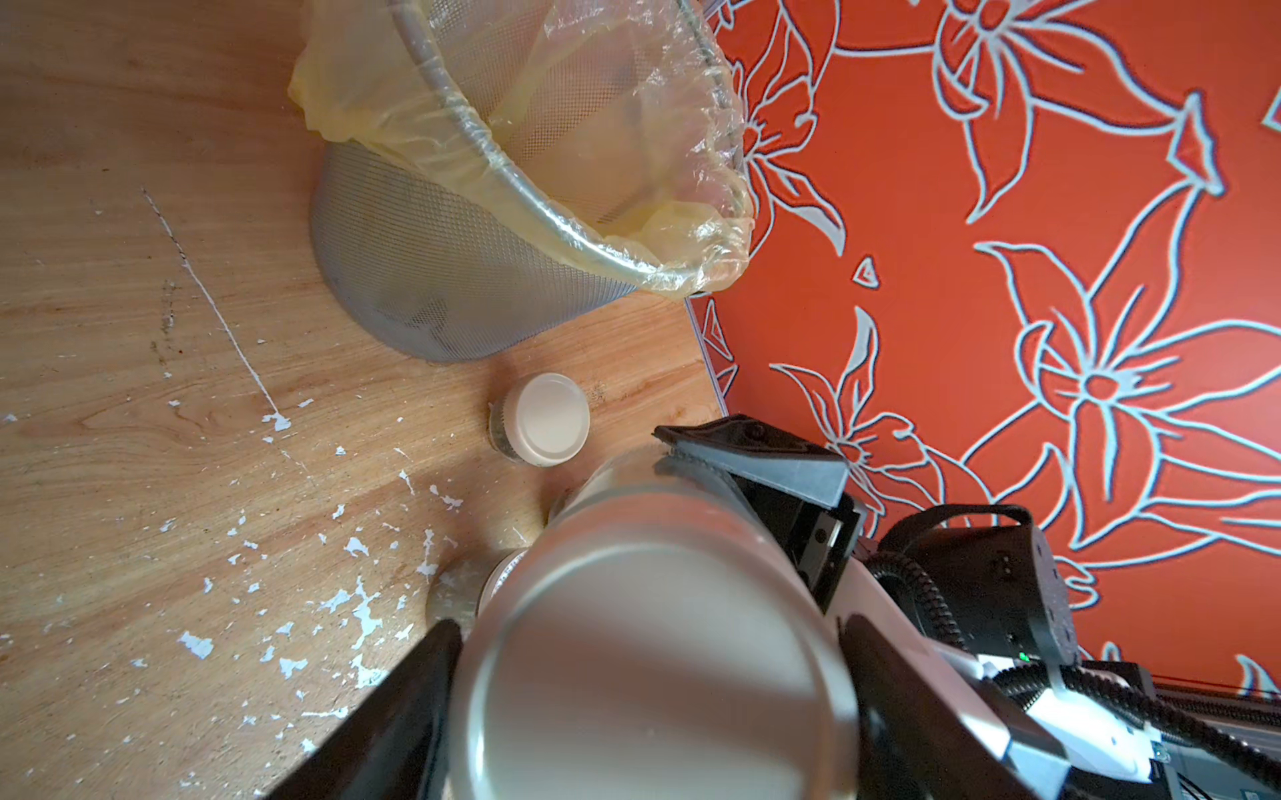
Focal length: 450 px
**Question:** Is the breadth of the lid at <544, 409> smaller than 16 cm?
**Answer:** yes

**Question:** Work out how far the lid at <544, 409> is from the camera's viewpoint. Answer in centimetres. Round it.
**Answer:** 42 cm

